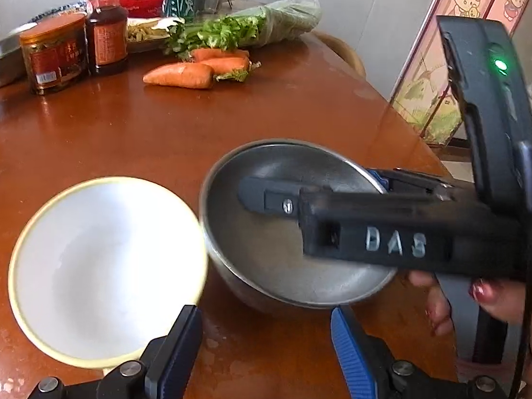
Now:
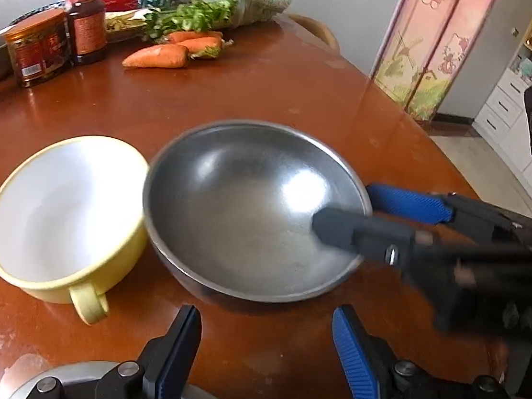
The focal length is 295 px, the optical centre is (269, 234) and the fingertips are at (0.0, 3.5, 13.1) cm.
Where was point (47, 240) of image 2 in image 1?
[75, 288]
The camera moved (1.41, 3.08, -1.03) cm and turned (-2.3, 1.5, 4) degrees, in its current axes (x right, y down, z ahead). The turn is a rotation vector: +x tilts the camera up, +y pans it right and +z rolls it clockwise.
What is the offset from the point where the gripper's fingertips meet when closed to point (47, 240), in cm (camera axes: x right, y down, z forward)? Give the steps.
Same point in image 1: (75, 288)
Lens distortion: too large to triangulate
Depth ≈ 14.7 cm
Right of the camera ≈ -14.0 cm
Down from the camera ≈ 0.4 cm
Offset = (right, down, depth) - fingertips = (-14.0, 0.4, 14.7) - (0.0, 3.5, 13.1) = (-14.0, -3.1, 1.6) cm
Would the fingertips close on that exact spot? no
